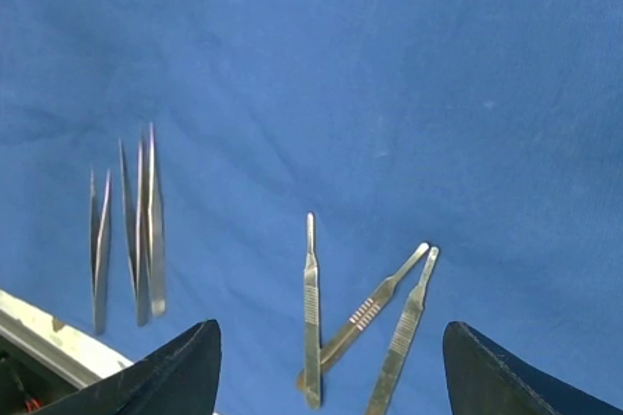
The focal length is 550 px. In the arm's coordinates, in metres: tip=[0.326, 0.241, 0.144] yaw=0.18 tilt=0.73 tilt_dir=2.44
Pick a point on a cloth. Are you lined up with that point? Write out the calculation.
Cloth: pixel (535, 99)
Where the gripper would land if lowered straight down: (470, 229)
Offset right in the picture ≈ 0.024 m
Offset up in the picture ≈ 0.058 m
Picture right, in the arm's axes = (cos(yaw), sin(yaw)) = (cos(0.18), sin(0.18)) = (0.984, 0.179)
Picture up, in the arm's axes = (-sin(yaw), cos(yaw)) = (-0.179, 0.984)
Move = offset right · picture right + offset up · picture up = 0.024 · (0.984, 0.179) + 0.058 · (-0.179, 0.984) = (0.013, 0.061) m
Target = tip + move = (0.326, 0.241) + (0.013, 0.061) = (0.339, 0.302) m
Length of the move = √(0.013² + 0.061²) = 0.062 m
Lined up (within 0.02 m)? 0.062 ≥ 0.02, so no
